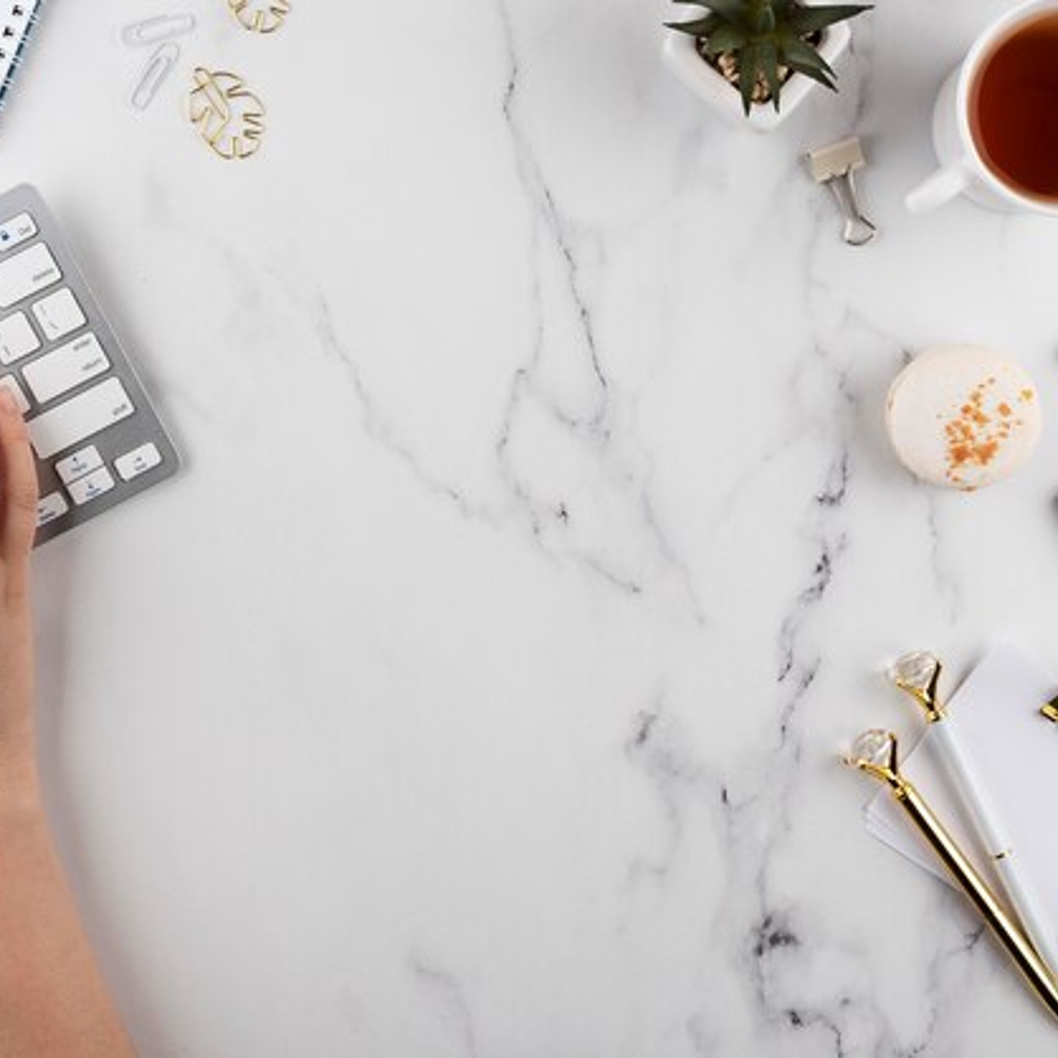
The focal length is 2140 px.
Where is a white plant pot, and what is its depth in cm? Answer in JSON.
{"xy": [730, 94], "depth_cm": 68.7}
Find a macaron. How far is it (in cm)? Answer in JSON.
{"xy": [963, 416], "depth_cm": 69.7}
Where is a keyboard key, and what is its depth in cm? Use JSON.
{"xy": [79, 418], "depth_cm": 70.0}
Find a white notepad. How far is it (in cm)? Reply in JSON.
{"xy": [1028, 785], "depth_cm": 72.5}
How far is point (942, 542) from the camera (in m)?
0.726
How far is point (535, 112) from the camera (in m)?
0.718
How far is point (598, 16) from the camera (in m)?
0.718
